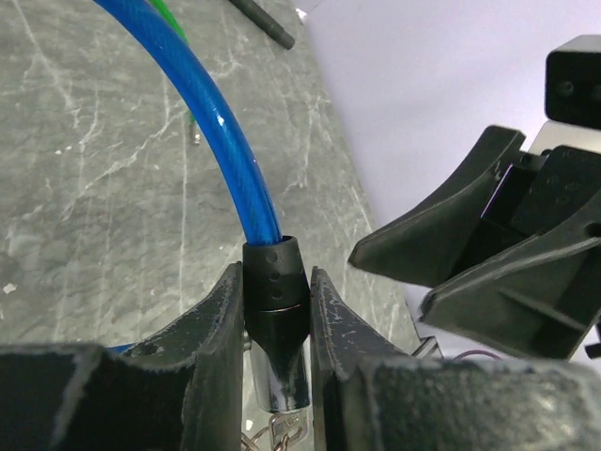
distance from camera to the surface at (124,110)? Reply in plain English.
The distance between the lens and the surface at (124,110) is 0.409 metres.
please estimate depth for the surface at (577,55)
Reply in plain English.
The surface at (577,55) is at a depth of 0.206 metres.
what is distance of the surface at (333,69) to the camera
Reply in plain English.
Relative to the camera, the surface at (333,69) sits at a depth of 0.839 metres.
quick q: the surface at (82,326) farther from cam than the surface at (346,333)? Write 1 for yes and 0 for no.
1
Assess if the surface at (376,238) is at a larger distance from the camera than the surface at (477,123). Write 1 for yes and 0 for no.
0
